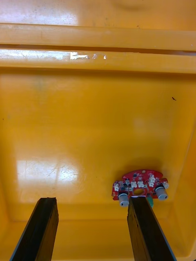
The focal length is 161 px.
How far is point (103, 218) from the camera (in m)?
0.299
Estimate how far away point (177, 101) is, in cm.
22.3
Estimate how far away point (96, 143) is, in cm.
24.1
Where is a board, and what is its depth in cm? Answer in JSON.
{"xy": [138, 186], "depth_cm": 25.8}
